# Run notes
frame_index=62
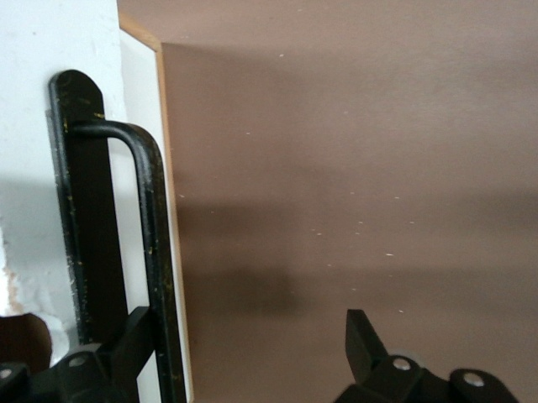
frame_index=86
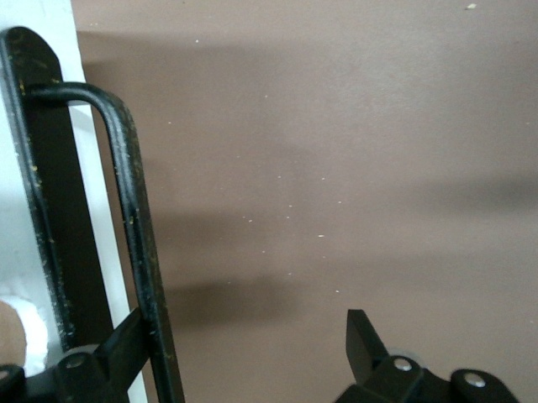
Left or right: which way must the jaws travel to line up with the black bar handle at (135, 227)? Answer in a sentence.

The answer is left.

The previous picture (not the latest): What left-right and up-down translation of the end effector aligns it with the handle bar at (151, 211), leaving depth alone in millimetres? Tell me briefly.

Roughly 38 millimeters to the left and 62 millimeters up.

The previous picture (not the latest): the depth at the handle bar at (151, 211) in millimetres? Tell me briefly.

About 131 millimeters from the camera.

